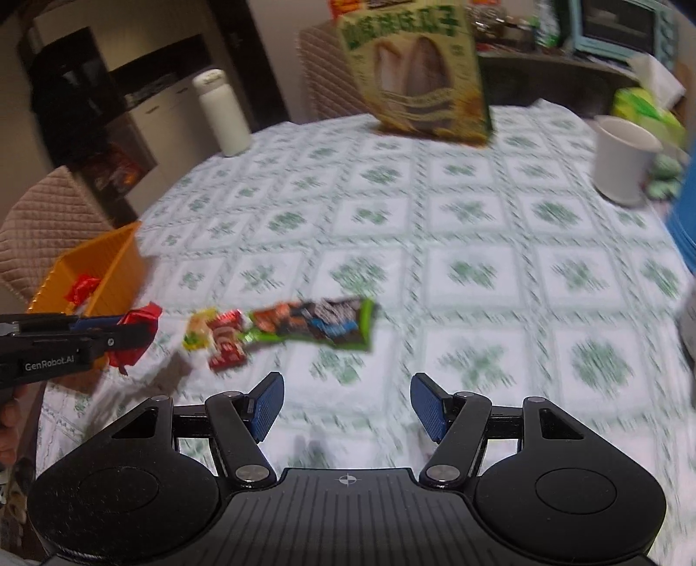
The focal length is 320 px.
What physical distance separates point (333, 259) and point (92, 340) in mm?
222

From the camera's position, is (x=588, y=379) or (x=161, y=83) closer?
(x=588, y=379)

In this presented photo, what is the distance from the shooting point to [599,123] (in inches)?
9.43

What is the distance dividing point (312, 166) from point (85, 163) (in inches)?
89.43

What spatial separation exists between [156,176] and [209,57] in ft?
4.586

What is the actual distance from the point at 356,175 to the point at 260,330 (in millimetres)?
251

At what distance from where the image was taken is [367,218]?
33.8 centimetres

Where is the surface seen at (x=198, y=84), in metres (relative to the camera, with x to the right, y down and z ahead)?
(-0.278, -0.403, 0.459)

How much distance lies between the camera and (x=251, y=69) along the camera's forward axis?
8.029 ft

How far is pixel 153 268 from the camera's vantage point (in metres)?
0.394

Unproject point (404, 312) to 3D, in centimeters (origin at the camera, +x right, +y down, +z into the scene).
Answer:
(4.5, 0.9, 25.3)

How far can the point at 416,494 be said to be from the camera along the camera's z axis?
5.1cm

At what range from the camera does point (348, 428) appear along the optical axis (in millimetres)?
206

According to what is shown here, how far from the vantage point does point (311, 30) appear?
2.749ft

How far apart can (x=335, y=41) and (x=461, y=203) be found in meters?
0.974

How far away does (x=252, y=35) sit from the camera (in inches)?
84.89

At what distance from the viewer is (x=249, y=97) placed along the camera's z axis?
2698 mm

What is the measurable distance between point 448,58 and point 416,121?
11.8 centimetres

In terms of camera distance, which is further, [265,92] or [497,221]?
[265,92]

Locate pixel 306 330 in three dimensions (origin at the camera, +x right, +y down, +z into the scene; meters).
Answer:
(-0.031, 0.023, 0.250)

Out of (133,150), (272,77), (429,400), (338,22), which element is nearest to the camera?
(429,400)

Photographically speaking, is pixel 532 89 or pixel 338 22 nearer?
pixel 338 22

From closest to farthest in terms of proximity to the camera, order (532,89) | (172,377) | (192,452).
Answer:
1. (192,452)
2. (172,377)
3. (532,89)
